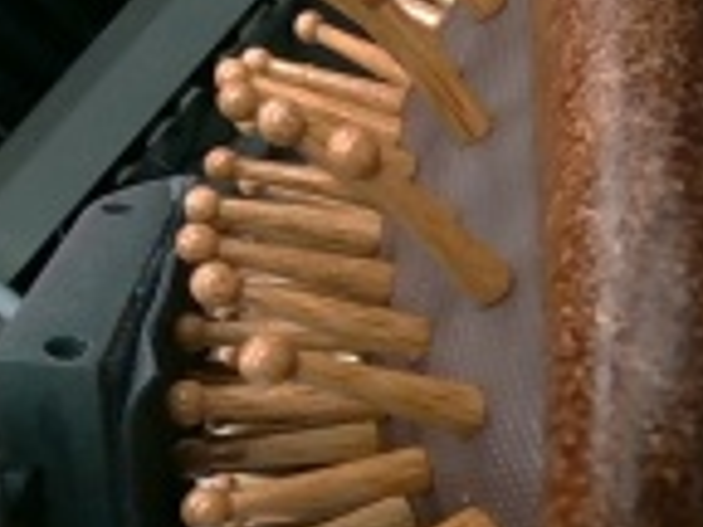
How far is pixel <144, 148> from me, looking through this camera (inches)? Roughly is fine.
84 in.
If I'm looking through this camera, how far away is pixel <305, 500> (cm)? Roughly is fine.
8 cm.
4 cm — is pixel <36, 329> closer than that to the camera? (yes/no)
No.
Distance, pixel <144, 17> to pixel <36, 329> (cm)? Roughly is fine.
164 cm.
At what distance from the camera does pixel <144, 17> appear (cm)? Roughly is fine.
165 cm.
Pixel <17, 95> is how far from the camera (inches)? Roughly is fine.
70 in.
